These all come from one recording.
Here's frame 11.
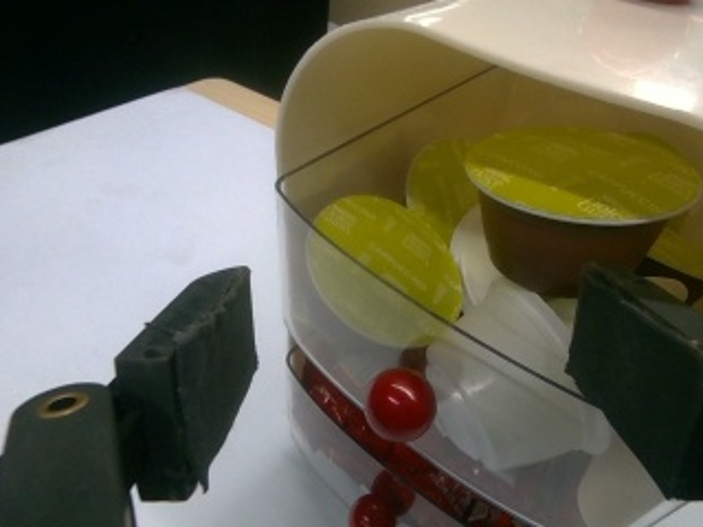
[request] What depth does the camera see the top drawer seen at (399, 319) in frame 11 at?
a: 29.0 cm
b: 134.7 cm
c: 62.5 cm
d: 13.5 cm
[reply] d: 13.5 cm
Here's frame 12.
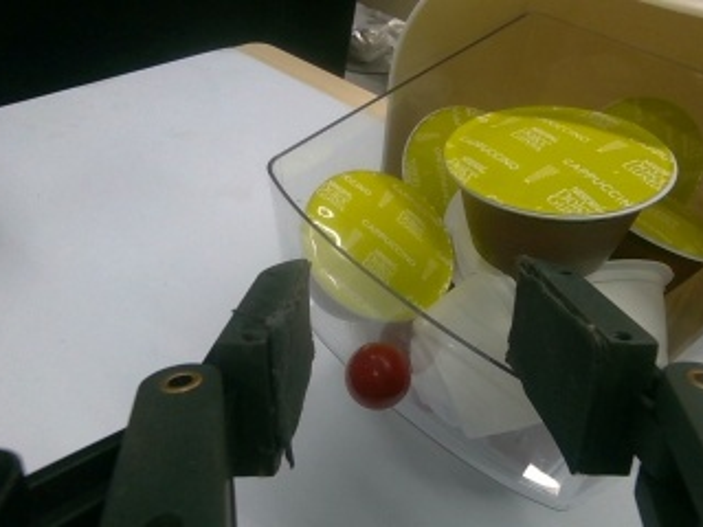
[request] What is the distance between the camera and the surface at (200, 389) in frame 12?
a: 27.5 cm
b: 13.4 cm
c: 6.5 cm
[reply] c: 6.5 cm
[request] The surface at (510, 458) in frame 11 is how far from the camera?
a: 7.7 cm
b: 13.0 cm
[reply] b: 13.0 cm
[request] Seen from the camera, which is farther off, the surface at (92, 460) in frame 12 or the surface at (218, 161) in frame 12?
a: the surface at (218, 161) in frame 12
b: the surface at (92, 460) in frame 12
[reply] a: the surface at (218, 161) in frame 12
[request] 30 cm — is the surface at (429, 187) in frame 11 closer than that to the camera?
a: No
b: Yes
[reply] b: Yes
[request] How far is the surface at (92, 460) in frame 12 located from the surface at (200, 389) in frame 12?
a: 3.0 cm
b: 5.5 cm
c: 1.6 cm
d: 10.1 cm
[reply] c: 1.6 cm
